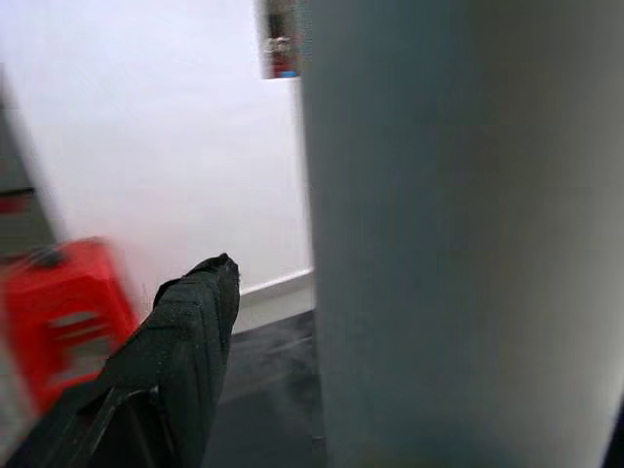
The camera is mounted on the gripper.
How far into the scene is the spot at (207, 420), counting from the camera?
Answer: around 7.4cm
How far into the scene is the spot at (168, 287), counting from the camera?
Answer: around 8.6cm
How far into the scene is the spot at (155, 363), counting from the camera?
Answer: around 6.2cm
